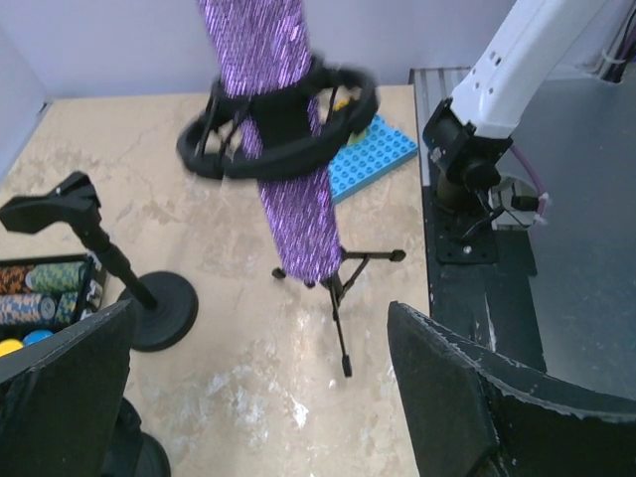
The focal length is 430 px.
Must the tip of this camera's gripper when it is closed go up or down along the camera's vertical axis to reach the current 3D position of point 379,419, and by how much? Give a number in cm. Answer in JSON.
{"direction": "down", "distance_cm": 16.4}

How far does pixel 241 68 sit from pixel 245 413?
0.395 metres

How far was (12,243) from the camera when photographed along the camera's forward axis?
2.031ft

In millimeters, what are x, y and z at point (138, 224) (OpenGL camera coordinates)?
(-271, 22, -623)

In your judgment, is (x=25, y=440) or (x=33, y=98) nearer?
(x=25, y=440)

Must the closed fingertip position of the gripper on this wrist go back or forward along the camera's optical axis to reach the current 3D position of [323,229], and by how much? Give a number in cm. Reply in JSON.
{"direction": "forward", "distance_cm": 7.0}

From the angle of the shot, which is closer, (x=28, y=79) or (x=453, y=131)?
(x=453, y=131)

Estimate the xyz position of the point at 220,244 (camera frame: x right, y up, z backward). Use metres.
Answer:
(-0.139, -0.009, -0.591)

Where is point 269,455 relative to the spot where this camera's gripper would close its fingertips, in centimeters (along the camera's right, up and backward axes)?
(-3.0, -19.9, -28.8)

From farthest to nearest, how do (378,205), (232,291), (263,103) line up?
(378,205) > (232,291) > (263,103)

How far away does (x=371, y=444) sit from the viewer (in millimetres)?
436

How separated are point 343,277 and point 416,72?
1.411 feet

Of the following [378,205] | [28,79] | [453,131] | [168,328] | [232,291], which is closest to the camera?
[453,131]

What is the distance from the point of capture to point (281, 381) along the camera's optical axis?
477 mm

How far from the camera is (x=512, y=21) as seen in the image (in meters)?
0.393

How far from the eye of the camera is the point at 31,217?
0.342 metres

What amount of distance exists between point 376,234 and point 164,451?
1.199ft

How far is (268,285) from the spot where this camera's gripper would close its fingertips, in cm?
40.5

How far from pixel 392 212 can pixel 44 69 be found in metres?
0.744

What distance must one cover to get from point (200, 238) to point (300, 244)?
1.353 feet

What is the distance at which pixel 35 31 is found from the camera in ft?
2.439

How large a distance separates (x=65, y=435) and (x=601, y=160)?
704 millimetres

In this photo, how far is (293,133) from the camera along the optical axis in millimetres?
180

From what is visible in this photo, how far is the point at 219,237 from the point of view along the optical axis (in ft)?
1.965

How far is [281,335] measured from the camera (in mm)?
509

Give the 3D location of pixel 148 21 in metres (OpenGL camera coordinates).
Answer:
(-0.295, 0.377, -0.718)

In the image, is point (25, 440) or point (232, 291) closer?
point (25, 440)
